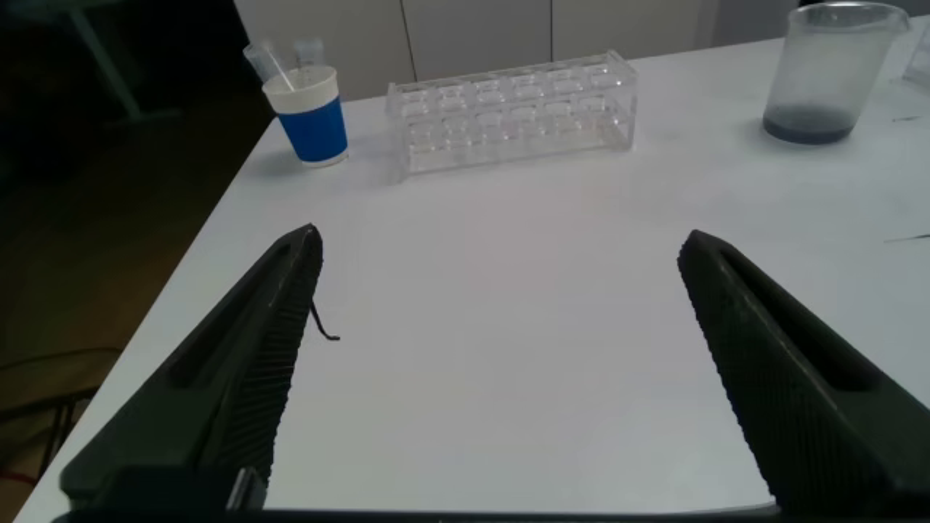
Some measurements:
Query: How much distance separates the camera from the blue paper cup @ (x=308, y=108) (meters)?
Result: 0.480
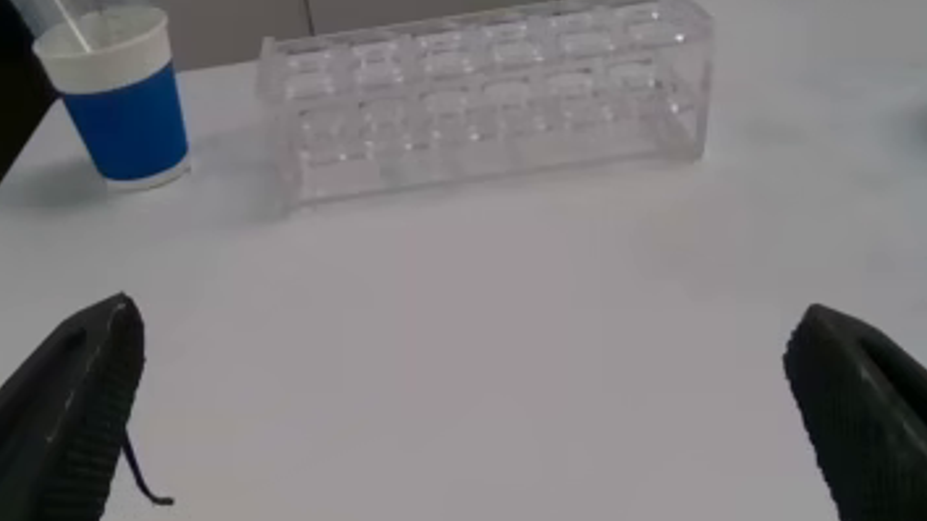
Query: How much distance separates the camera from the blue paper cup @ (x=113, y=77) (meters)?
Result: 0.476
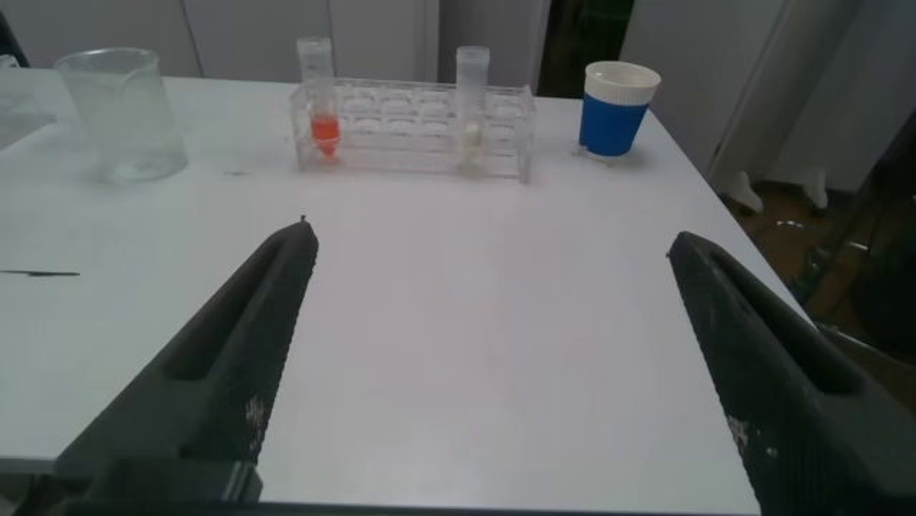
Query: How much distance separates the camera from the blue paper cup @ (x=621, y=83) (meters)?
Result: 0.514
